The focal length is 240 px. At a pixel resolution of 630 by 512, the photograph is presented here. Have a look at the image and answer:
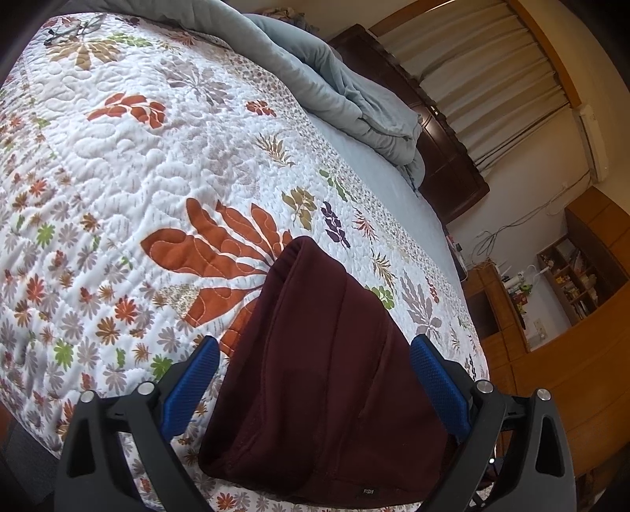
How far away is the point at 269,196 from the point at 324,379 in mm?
206

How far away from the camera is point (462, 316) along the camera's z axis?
2.475 feet

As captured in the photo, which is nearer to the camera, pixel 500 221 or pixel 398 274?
pixel 398 274

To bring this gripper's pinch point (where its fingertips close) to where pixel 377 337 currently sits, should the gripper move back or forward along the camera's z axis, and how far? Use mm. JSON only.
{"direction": "forward", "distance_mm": 47}

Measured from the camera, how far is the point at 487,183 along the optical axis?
172.8cm

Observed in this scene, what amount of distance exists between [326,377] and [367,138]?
111.2 cm

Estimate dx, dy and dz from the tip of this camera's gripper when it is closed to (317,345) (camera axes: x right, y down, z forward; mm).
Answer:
(2, 16, 18)

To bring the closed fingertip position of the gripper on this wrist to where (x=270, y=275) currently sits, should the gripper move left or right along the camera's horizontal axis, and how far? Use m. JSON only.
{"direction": "left", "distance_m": 0.034}

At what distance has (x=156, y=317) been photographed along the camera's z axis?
111 millimetres

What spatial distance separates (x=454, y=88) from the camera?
4.117 ft

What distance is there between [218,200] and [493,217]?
2610 millimetres

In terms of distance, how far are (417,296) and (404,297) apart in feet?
0.255

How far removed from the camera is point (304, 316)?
15.6 cm

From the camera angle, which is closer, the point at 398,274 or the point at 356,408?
the point at 356,408

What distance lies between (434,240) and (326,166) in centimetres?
80.4

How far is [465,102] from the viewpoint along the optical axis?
4.271 feet

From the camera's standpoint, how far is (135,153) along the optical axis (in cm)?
12.6

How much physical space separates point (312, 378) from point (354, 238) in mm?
314

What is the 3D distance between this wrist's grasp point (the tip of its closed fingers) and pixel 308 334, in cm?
2.2

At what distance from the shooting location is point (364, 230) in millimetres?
475

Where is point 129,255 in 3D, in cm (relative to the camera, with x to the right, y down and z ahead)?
(-10.7, -0.7, 10.8)

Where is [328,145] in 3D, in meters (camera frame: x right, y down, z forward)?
(0.040, -0.344, 0.621)

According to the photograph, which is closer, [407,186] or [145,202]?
[145,202]

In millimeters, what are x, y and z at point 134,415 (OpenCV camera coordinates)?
(-54, 45, 46)

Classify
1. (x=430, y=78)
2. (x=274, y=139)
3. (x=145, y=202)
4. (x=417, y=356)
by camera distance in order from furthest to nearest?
(x=430, y=78) > (x=274, y=139) > (x=145, y=202) > (x=417, y=356)

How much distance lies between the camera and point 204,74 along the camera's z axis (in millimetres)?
285

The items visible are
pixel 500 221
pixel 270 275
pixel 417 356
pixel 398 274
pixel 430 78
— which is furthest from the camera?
pixel 500 221
